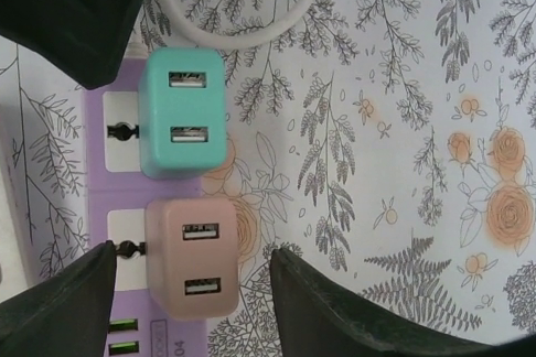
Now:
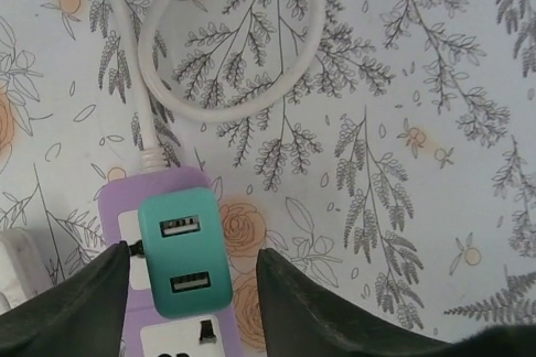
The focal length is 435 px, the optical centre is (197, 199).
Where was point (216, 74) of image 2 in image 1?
[217, 4]
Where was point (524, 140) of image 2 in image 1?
[439, 131]
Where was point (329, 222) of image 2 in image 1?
[288, 162]
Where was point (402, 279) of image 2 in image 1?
[337, 225]
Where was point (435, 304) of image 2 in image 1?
[358, 251]
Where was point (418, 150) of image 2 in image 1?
[366, 119]
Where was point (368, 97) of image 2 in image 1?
[337, 64]
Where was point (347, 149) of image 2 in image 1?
[314, 103]
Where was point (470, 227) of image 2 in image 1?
[393, 192]
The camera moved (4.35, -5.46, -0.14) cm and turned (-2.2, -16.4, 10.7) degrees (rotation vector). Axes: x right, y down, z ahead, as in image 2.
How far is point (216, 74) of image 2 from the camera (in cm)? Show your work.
In image 1: (217, 4)
Lens distortion: small
Without the rotation = (217, 4) rotated by (2.2, 16.4, -10.7) degrees = (306, -38)
Disparity in y = -38 - 74 = -112 px
Pixels from centre = -38 - 199 = -237 px
Depth = (focal length * move down - pixels from centre * move ahead) / disparity = (435 * (-5.46) - (-237) * (-0.14)) / (-112) = (-2375.1 - 33.18) / (-112) = -2408.28 / (-112) = 21.5 cm
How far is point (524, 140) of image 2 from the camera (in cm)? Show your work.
In image 1: (439, 131)
Lens distortion: small
Without the rotation = (439, 131) rotated by (2.2, 16.4, -10.7) degrees = (617, 27)
Disparity in y = 27 - 140 = -113 px
Pixels from centre = 27 - 199 = -172 px
Depth = (focal length * move down - pixels from centre * move ahead) / disparity = (435 * (-5.46) - (-172) * (-0.14)) / (-113) = (-2375.1 - 24.08) / (-113) = -2399.18 / (-113) = 21.2 cm
